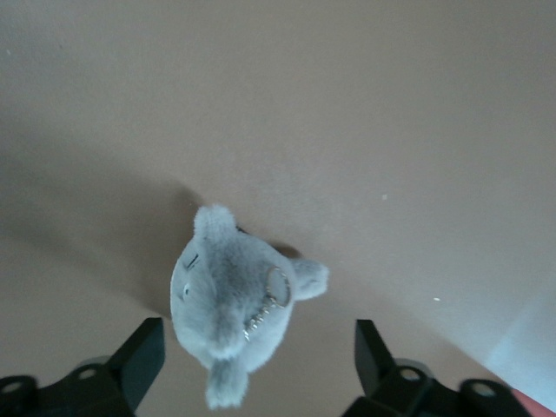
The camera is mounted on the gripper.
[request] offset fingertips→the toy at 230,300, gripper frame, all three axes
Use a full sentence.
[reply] To land the fingertips on the toy at 230,300, translate the gripper 1.7 cm left, 1.2 cm up and 2.1 cm forward.
